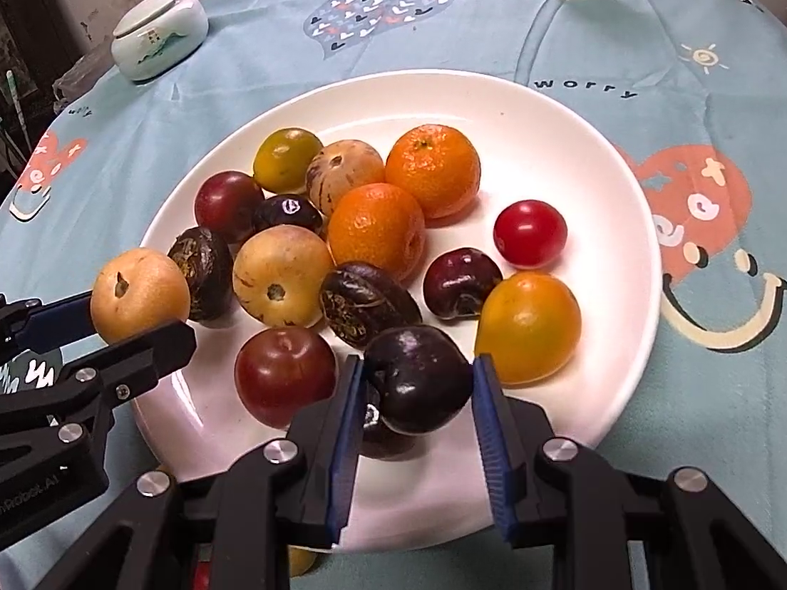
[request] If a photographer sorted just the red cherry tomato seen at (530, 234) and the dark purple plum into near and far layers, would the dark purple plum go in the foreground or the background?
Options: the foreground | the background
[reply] the foreground
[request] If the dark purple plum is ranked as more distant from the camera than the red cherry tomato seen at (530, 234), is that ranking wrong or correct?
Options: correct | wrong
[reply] wrong
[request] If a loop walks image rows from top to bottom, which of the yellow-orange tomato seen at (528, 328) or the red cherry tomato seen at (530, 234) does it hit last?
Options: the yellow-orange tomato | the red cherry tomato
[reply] the yellow-orange tomato
